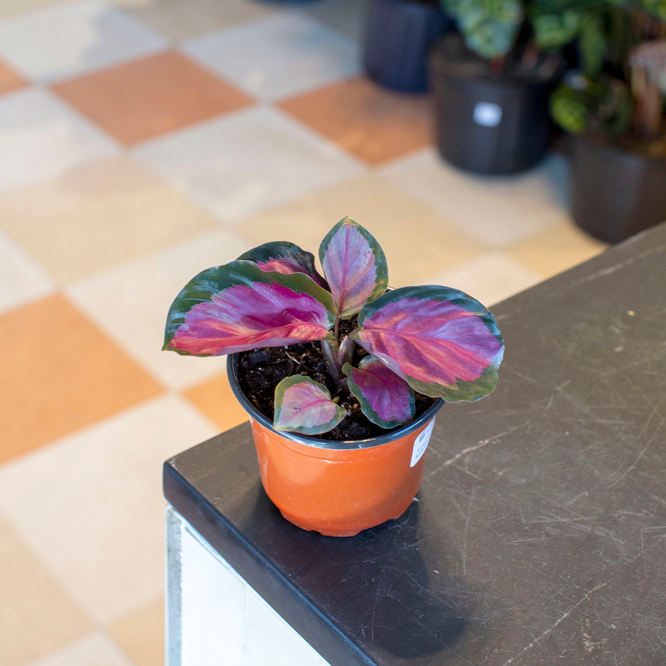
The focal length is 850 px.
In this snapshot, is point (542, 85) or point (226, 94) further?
point (226, 94)

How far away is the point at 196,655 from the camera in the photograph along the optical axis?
960 mm

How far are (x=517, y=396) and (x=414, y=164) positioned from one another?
204cm

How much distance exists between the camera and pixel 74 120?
9.71 feet

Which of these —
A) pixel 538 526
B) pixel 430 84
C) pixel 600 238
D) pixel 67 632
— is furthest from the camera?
pixel 430 84

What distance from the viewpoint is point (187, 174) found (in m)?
2.75

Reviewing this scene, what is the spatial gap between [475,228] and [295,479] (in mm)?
1983

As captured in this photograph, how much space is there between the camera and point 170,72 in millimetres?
3240

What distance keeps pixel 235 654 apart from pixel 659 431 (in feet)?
1.64

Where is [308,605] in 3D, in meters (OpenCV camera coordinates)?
(-0.02, 0.23, 0.71)

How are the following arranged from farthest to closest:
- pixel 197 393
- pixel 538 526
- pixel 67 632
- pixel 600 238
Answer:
1. pixel 600 238
2. pixel 197 393
3. pixel 67 632
4. pixel 538 526

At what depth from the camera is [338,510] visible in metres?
0.73

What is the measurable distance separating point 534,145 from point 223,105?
1123mm

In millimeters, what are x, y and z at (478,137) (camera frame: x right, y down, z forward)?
(460, -620, 2686)

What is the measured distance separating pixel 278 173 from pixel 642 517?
215 cm

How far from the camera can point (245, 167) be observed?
2789 mm

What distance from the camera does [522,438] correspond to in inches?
34.0

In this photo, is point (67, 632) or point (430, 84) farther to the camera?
point (430, 84)

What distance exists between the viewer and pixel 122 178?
271 centimetres

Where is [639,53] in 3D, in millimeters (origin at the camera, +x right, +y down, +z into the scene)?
(793, -724, 2197)

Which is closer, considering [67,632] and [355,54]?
[67,632]

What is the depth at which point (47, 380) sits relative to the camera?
6.66 ft

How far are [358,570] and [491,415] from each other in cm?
24
